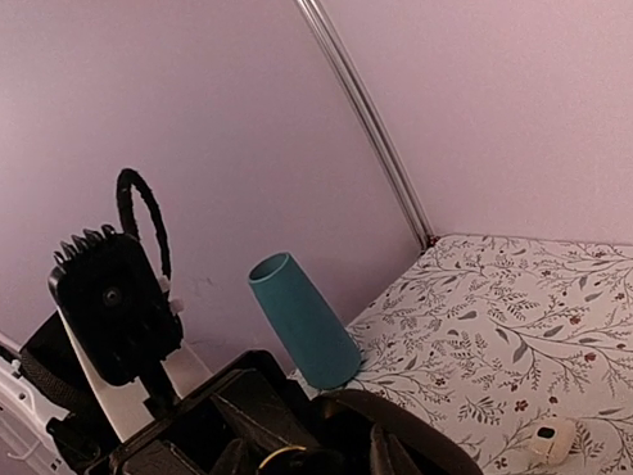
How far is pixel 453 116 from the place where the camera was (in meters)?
0.715

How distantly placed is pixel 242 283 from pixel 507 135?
0.516m

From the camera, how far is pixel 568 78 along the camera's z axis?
510 mm

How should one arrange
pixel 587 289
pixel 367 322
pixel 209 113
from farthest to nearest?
pixel 367 322 → pixel 209 113 → pixel 587 289

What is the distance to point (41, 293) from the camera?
589 mm

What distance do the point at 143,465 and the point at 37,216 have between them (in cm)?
59.8

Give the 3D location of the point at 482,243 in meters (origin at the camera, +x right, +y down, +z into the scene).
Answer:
(0.321, 0.012, 0.808)

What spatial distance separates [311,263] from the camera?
2.729ft

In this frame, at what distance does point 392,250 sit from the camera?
0.928m

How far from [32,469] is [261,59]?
737 mm

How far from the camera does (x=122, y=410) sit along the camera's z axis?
160 millimetres

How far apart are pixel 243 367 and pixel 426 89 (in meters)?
0.665

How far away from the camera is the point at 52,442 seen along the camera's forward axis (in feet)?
0.818

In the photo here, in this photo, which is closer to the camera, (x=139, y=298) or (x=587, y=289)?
(x=139, y=298)

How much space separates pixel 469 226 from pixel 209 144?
0.523 m

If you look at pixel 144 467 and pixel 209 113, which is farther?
pixel 209 113

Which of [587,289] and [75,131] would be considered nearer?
[587,289]

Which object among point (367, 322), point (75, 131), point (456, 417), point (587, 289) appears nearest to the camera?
point (456, 417)

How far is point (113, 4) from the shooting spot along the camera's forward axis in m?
0.617

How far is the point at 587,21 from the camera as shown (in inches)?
17.23

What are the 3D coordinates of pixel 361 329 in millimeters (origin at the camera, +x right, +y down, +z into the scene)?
(80, 162, 763)

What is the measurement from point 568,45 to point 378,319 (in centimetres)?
54.0

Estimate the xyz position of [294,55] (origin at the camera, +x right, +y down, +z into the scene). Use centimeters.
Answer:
(-4.1, -35.0, 79.4)
